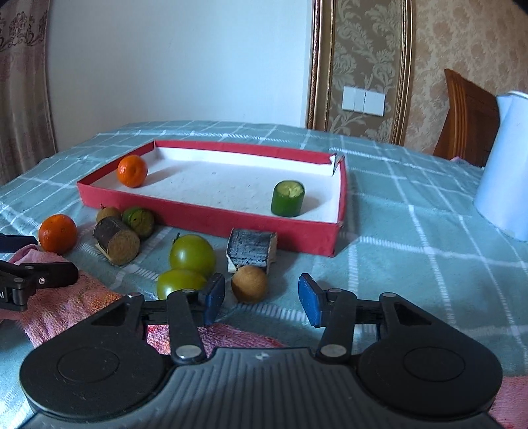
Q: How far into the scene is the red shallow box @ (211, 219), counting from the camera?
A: 21.3cm
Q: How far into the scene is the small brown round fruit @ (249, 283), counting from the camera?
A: 15.6cm
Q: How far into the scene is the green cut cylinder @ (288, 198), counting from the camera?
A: 24.3cm
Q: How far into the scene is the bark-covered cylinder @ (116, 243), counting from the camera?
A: 17.6cm
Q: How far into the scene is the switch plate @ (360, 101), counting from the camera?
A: 78.9cm
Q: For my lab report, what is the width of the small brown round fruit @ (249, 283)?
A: 2.4cm
